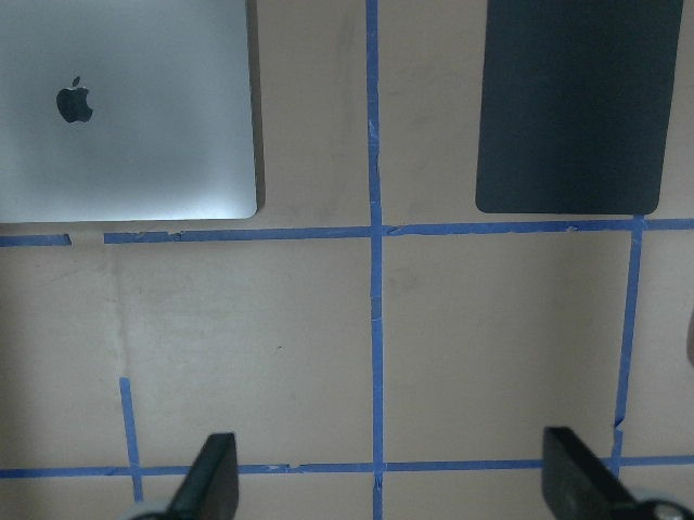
| the point at (356, 505) depth | 50.8 cm |
| estimated depth of the point at (7, 471) | 50.3 cm |
| depth of the point at (657, 74) | 42.6 cm |
